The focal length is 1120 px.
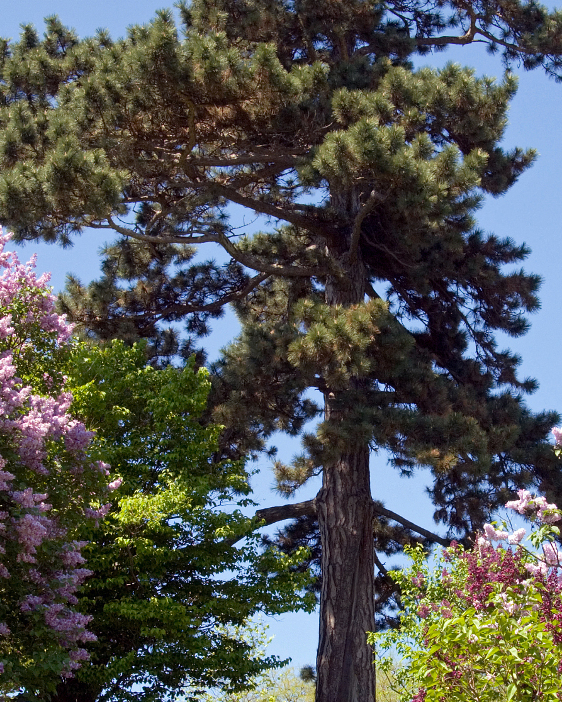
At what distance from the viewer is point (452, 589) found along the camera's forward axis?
25.3 feet

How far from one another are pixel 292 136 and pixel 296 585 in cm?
838

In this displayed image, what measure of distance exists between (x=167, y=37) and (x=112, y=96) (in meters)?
1.48

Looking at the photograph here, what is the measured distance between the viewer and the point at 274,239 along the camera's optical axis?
23.2m

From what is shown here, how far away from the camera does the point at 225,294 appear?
78.8 feet

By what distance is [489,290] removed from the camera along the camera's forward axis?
70.9 ft

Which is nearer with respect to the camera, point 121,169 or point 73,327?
point 73,327

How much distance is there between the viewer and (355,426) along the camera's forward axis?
1803cm

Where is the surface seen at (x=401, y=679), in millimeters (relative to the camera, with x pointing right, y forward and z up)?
(781, 7223, -2116)

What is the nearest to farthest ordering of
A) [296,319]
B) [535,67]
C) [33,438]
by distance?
[33,438], [296,319], [535,67]

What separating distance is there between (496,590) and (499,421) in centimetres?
1422

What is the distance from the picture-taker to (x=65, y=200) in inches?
710

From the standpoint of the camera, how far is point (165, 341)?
2429 cm

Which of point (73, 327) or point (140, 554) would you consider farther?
point (140, 554)

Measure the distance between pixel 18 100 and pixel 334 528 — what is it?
418 inches

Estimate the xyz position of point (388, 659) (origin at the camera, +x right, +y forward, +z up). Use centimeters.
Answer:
(127, 1322, -364)

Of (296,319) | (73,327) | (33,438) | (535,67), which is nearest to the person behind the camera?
(33,438)

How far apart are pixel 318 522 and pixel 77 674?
17.6ft

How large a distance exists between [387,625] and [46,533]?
38.7ft

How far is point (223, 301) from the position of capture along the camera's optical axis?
24.1 m

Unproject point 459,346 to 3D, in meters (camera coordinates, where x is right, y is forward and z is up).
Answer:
(3.59, 22.43, 0.08)

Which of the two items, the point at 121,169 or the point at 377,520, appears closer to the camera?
the point at 121,169

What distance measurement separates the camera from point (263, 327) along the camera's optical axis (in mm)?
20357
